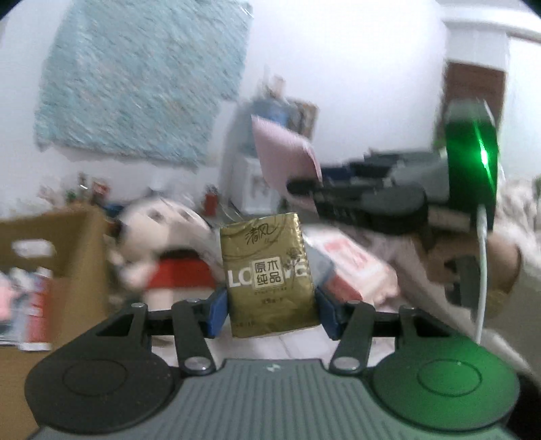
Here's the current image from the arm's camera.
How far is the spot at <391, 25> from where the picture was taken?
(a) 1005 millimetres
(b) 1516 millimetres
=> (b) 1516 millimetres
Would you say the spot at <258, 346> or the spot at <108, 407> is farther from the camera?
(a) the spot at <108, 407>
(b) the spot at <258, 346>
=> (b) the spot at <258, 346>
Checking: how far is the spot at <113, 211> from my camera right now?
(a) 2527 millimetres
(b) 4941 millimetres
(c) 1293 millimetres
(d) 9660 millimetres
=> (c) 1293 millimetres
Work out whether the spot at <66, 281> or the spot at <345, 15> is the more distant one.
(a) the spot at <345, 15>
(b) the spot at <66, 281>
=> (a) the spot at <345, 15>
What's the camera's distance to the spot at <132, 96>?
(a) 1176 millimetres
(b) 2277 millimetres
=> (a) 1176 millimetres
